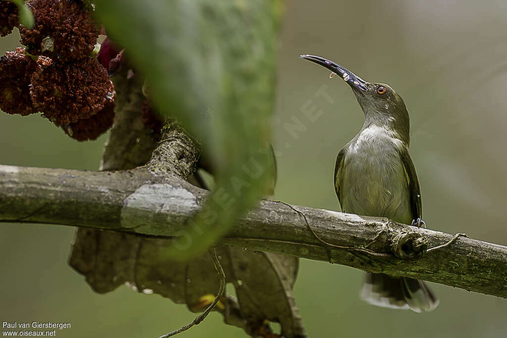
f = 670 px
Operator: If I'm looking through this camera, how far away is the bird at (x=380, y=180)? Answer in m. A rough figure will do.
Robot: 0.42 m from the camera.
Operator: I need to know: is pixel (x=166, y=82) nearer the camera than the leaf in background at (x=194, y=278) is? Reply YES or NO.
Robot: YES
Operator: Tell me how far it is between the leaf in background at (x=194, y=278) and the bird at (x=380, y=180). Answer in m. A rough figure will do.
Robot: About 0.13 m apart.
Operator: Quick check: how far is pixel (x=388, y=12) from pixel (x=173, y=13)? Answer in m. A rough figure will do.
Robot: Around 0.44 m, point to point.
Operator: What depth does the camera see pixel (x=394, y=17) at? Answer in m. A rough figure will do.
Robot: Around 0.59 m.
